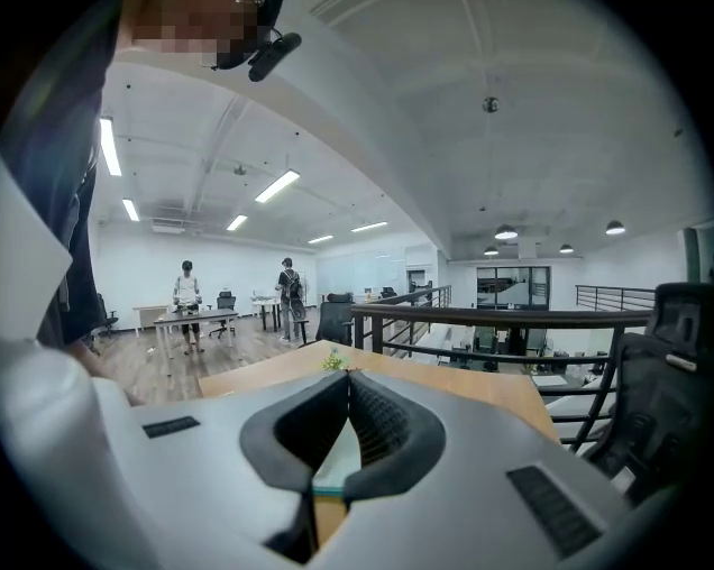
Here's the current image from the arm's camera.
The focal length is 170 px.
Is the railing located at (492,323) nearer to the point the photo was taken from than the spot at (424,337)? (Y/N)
Y

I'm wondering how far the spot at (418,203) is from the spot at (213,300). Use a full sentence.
The distance from the spot at (213,300) to the spot at (418,203) is 5.26m.

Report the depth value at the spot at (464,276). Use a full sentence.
Measured from the camera, the spot at (464,276) is 5.40m away.

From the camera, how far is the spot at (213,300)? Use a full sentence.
From the viewpoint of this photo, the spot at (213,300) is 3.79m away.

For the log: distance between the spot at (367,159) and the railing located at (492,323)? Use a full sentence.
In the real scene, the spot at (367,159) and the railing located at (492,323) are separated by 1.39m, point to point.

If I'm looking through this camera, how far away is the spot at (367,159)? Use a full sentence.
From where the picture was taken, the spot at (367,159) is about 1.17m away.

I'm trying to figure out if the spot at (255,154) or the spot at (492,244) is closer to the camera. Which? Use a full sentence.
The nearer to the camera, of the spot at (255,154) and the spot at (492,244), is the spot at (255,154).

